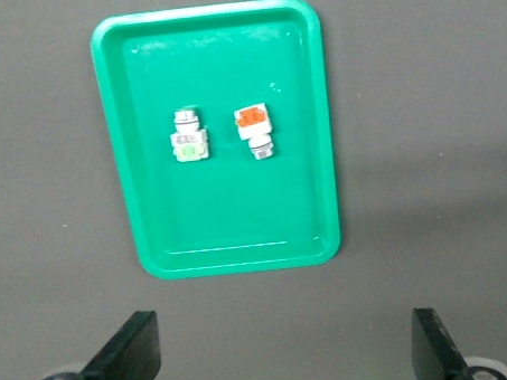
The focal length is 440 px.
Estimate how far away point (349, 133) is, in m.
0.552
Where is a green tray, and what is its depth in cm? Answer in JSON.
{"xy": [225, 214], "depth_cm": 57.5}
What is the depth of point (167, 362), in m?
0.637
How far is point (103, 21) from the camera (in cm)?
48.8
